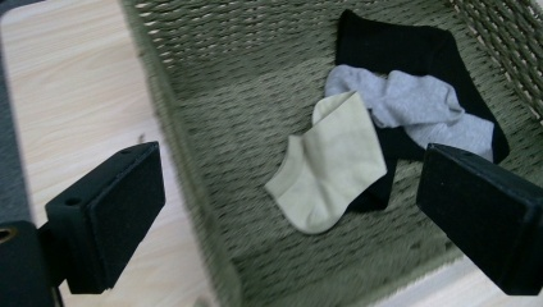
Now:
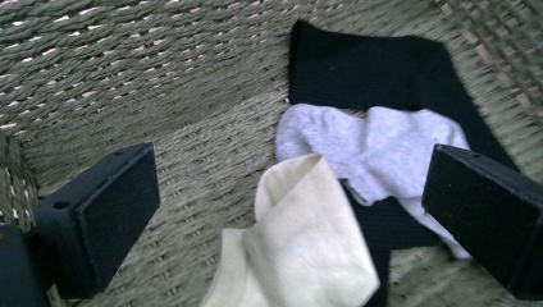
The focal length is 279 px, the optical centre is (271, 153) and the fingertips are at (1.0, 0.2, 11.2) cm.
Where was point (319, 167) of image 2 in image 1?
[354, 97]
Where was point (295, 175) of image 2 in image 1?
[338, 103]
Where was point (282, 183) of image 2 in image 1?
[329, 108]
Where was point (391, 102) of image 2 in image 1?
[406, 68]
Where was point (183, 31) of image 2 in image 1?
[276, 10]
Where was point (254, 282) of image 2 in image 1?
[307, 166]
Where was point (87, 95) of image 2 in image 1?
[211, 46]
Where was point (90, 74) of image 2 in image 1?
[218, 32]
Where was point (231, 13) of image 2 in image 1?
[305, 0]
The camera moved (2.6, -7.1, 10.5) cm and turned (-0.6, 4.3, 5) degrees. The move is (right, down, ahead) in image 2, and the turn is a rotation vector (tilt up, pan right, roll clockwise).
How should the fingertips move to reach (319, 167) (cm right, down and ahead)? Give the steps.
Same point in image 1: (354, 97)
Lens distortion: small
With the camera's turn undone = (354, 97) rotated by (0.6, -4.3, -5) degrees = (327, 89)
Disparity in y = 89 − 167 = -78 px
Pixels from centre = 89 − 153 = -64 px
Depth = (focal length × move down − pixels from centre × move ahead) ÷ disparity = (279 × (-7.1) − (-64) × 10.5) ÷ (-78) = (-1980.9 − (-672)) ÷ (-78) = -1308.9 ÷ (-78) = 16.8 cm
Right of the camera = (x − centre x) × depth ÷ focal length = (319 − 271) × 16.8 ÷ 279 = 2.9 cm
Down from the camera = (y − centre y) × depth ÷ focal length = (167 − 153) × 16.8 ÷ 279 = 0.8 cm
From the fingertips = (right, down, depth) − fingertips = (2.9, 0.8, 16.8) − (1.0, 0.2, 11.2) = (1.9, 0.6, 5.6) cm
Between the fingers? no
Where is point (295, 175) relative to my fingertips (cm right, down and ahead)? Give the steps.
Same point in image 1: (338, 103)
Lens distortion: small
With the camera's turn undone = (338, 103) rotated by (0.6, -4.3, -5) degrees = (312, 96)
Disparity in y = 96 − 175 = -79 px
Pixels from centre = 96 − 153 = -57 px
Depth = (focal length × move down − pixels from centre × move ahead) ÷ disparity = (279 × (-7.1) − (-57) × 10.5) ÷ (-79) = (-1980.9 − (-598.5)) ÷ (-79) = -1382.4 ÷ (-79) = 17.5 cm
Right of the camera = (x − centre x) × depth ÷ focal length = (295 − 271) × 17.5 ÷ 279 = 1.5 cm
Down from the camera = (y − centre y) × depth ÷ focal length = (175 − 153) × 17.5 ÷ 279 = 1.4 cm
From the fingertips = (right, down, depth) − fingertips = (1.5, 1.4, 17.5) − (1.0, 0.2, 11.2) = (0.5, 1.2, 6.3) cm
Between the fingers? no
